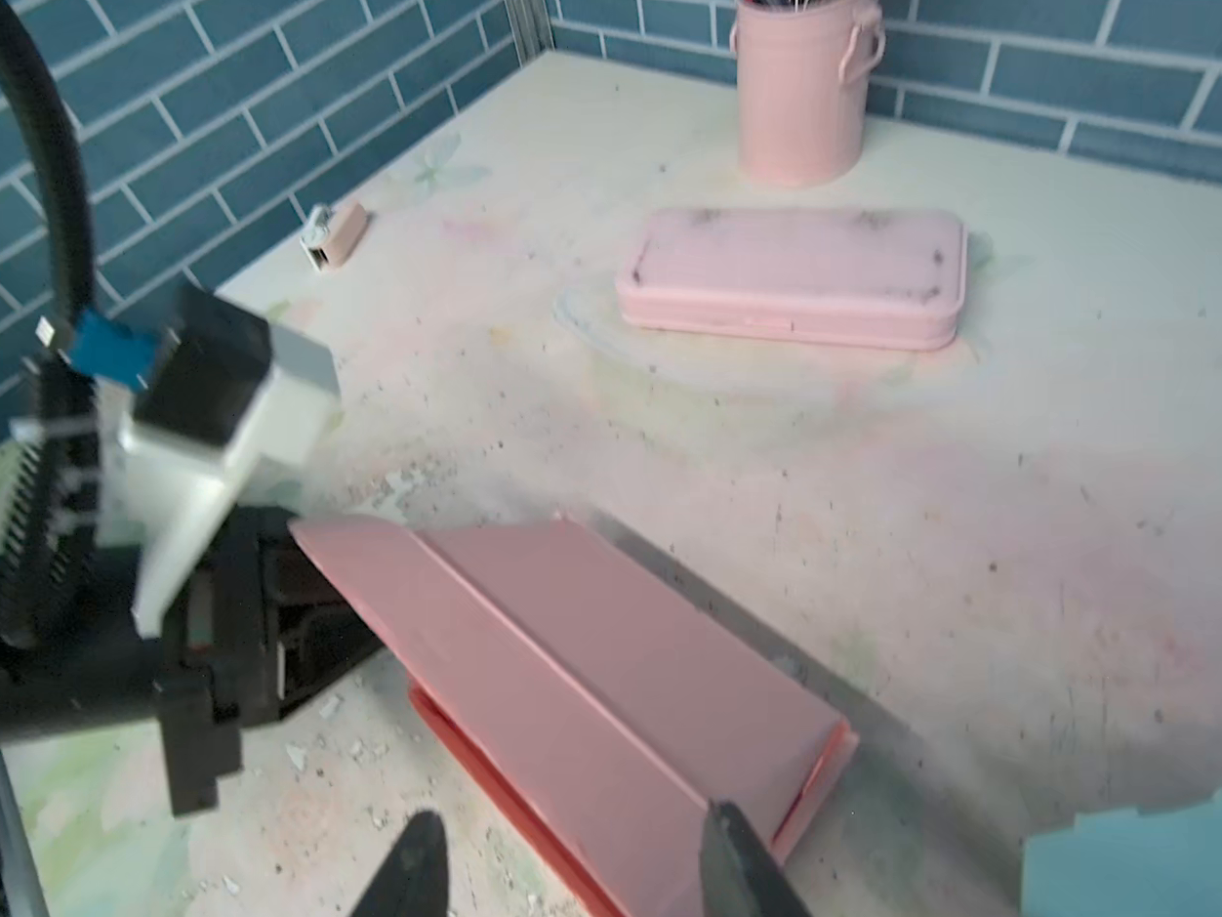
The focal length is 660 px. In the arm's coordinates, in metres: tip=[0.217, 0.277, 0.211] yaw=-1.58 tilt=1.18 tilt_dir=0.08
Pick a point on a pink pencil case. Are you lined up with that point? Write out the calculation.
Pink pencil case: pixel (838, 277)
Spot straight below the gripper: (616, 903)
Error right in the picture ≈ 0.135 m
Error up in the picture ≈ 0.307 m
Picture right, in the arm's axes = (cos(yaw), sin(yaw)) = (cos(-1.58), sin(-1.58)) = (-0.009, -1.000)
Picture up, in the arm's axes = (-sin(yaw), cos(yaw)) = (1.000, -0.009)
Move = error right × picture right + error up × picture up = 0.135 × (-0.009, -1.000) + 0.307 × (1.000, -0.009) = (0.306, -0.138) m
New position = tip + move = (0.217, 0.277) + (0.306, -0.138) = (0.523, 0.139) m
Length of the move = √(0.306² + (-0.138)²) = 0.336 m
Lined up (within 0.02 m)? 0.336 ≥ 0.02, so no
